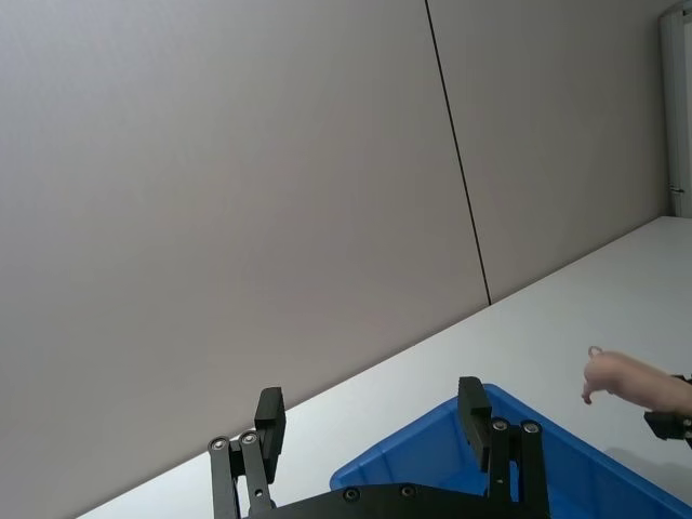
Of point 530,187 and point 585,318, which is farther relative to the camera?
point 530,187

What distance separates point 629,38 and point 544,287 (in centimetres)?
44.0

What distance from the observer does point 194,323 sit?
1.676ft

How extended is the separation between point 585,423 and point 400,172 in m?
0.365

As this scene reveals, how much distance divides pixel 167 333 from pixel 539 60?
651mm

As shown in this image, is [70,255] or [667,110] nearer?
[70,255]

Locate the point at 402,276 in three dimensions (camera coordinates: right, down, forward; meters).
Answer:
(0.079, 0.034, 0.616)

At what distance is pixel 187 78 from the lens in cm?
46.5

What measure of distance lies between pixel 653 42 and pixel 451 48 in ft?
1.352

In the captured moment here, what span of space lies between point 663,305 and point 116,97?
705 millimetres

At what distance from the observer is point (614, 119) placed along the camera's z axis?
72.3 centimetres

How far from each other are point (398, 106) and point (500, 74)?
6.98 inches

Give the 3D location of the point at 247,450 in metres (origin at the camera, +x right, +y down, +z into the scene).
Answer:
(-0.037, 0.073, 0.156)

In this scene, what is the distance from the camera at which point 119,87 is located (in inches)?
17.38

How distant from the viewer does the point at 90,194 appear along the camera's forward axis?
0.446 meters

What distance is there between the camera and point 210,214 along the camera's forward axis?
498mm

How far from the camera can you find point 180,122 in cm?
47.0

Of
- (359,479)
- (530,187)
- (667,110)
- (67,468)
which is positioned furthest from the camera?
(667,110)

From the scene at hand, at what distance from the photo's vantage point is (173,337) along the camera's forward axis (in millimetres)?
504

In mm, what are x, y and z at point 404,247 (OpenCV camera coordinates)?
(82, -8, 610)

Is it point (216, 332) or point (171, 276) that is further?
point (216, 332)

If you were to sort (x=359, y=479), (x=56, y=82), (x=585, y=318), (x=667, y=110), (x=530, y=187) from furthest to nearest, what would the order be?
(x=667, y=110), (x=530, y=187), (x=585, y=318), (x=56, y=82), (x=359, y=479)

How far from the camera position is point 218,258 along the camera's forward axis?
1.673 ft
